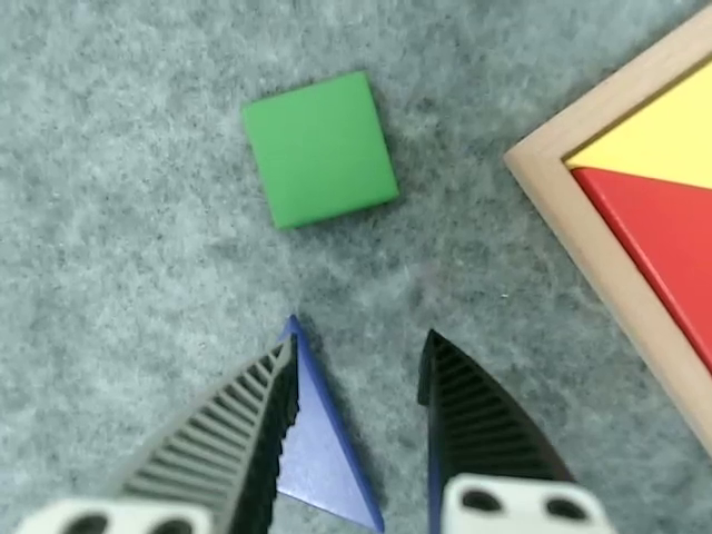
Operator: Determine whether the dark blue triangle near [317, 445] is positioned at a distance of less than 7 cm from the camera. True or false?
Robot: false
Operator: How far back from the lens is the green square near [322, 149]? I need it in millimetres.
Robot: 137 mm
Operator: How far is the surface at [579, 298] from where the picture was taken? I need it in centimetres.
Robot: 14.8 cm
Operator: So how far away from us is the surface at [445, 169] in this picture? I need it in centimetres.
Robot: 15.5 cm
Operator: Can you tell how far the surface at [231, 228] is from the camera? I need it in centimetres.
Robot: 16.1 cm
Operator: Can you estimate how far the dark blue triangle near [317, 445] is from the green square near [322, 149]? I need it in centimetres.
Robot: 8.7 cm
